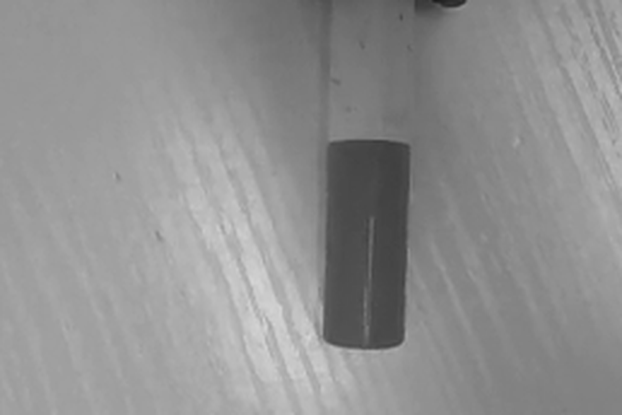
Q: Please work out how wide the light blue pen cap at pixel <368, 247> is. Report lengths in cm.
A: 1.2cm, roughly.
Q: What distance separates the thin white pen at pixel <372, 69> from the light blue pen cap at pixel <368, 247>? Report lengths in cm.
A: Looks like 2.5cm.
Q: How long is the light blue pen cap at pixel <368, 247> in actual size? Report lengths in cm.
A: Approximately 2.9cm.
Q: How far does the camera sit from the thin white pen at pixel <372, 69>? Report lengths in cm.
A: It's roughly 13.6cm from the lens.
